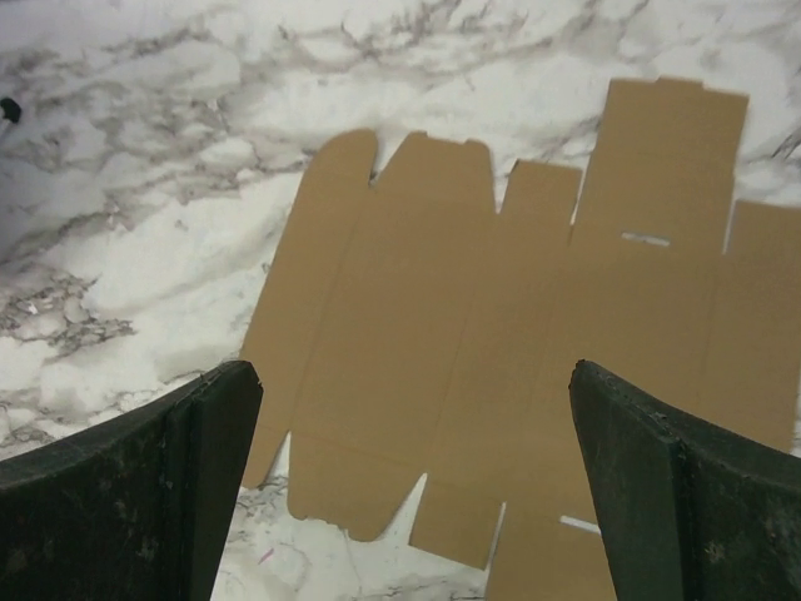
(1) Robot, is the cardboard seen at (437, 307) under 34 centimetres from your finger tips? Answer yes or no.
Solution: yes
